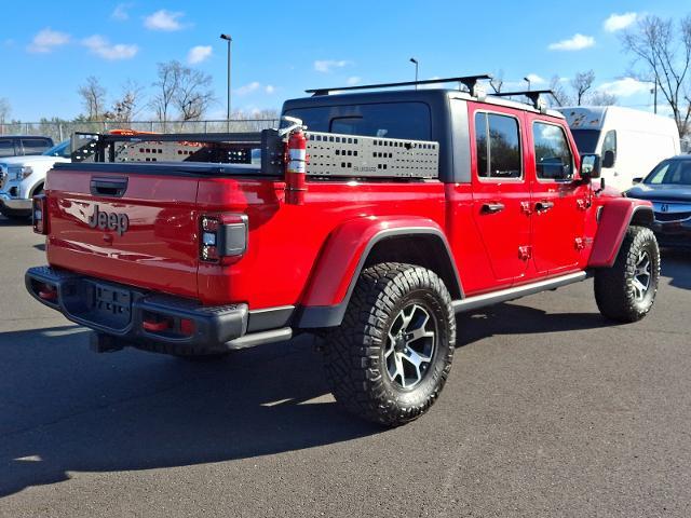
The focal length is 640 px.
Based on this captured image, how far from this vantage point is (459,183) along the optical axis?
13.9 feet

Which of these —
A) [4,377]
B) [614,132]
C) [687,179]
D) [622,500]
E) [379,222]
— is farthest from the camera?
[614,132]

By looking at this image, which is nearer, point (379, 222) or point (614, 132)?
point (379, 222)

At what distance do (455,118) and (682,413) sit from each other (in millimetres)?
2358

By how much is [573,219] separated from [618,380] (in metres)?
1.45

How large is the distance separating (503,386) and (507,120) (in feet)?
6.43

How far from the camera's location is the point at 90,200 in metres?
3.69

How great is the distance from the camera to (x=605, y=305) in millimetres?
6145

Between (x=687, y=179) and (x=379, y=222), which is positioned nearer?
(x=379, y=222)

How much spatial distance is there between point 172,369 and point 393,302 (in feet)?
6.84

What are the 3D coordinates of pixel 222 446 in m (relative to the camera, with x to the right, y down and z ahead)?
(-0.67, 1.02, 3.53)

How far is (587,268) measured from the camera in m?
5.81

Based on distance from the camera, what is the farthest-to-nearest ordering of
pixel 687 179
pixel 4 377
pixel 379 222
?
pixel 687 179
pixel 4 377
pixel 379 222

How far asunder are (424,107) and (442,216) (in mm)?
805

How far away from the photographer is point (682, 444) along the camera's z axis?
3.57m

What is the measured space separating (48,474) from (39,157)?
464 inches

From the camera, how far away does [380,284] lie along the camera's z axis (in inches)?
140

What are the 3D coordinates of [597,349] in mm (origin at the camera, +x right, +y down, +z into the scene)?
(2108, 754, 5391)

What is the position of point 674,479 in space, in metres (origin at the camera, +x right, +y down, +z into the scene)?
(1.62, 1.09, 3.17)

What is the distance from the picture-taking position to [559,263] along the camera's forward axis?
17.5ft

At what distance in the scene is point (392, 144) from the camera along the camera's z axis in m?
3.77

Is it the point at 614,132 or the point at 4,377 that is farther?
the point at 614,132

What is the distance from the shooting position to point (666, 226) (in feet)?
32.5
